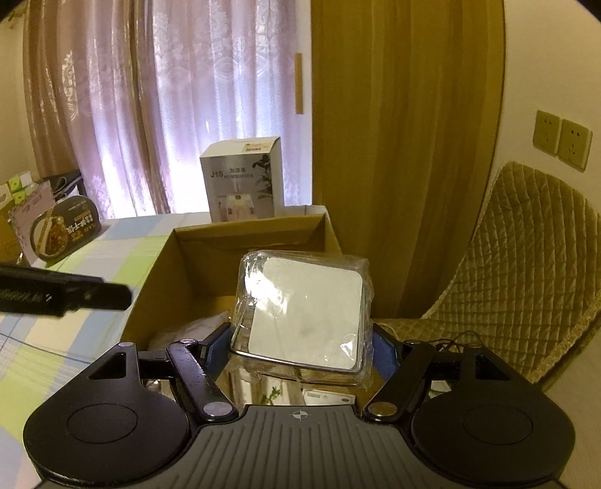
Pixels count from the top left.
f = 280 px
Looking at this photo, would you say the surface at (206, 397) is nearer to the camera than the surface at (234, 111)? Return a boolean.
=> True
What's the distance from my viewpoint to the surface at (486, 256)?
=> 0.591 metres
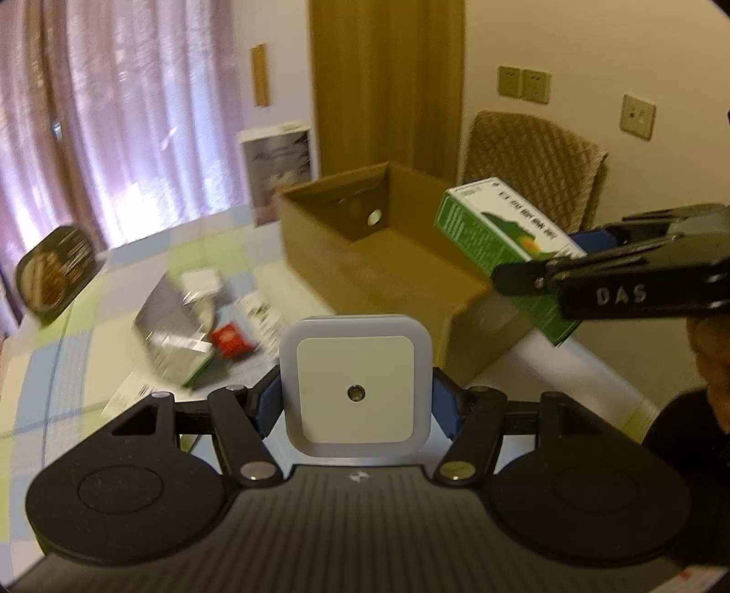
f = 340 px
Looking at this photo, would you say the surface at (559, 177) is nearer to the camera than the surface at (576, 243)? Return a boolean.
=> False
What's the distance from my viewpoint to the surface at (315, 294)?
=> 0.487 metres
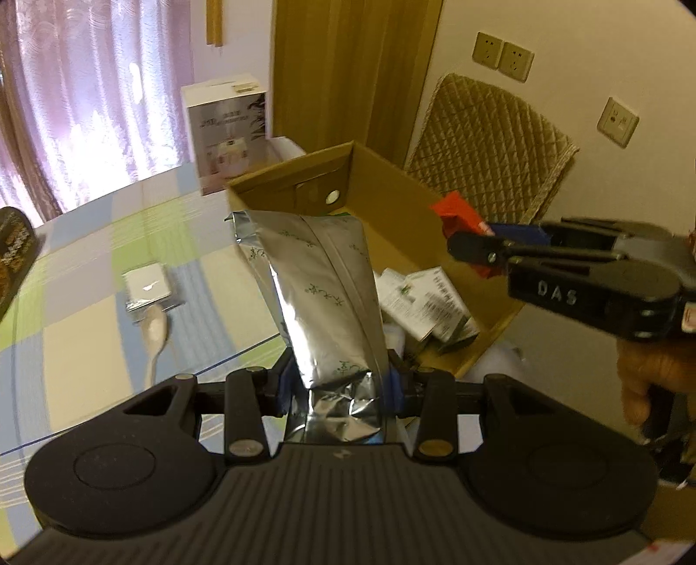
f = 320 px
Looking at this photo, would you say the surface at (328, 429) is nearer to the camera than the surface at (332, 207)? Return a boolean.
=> True
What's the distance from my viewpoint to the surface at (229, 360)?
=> 0.367 metres
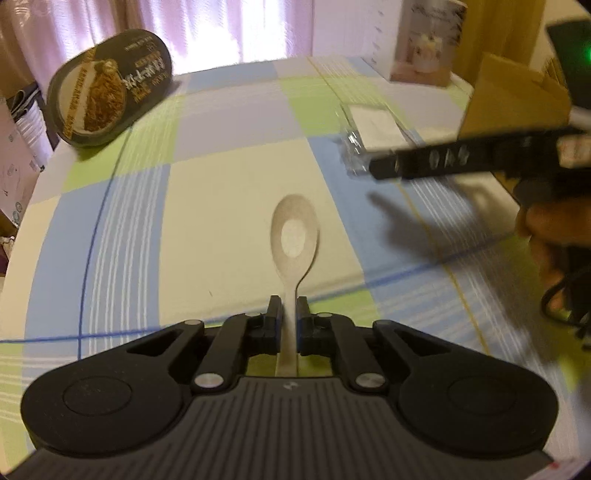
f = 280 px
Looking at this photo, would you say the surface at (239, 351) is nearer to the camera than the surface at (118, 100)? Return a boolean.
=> True
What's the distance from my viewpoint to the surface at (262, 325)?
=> 0.110 metres
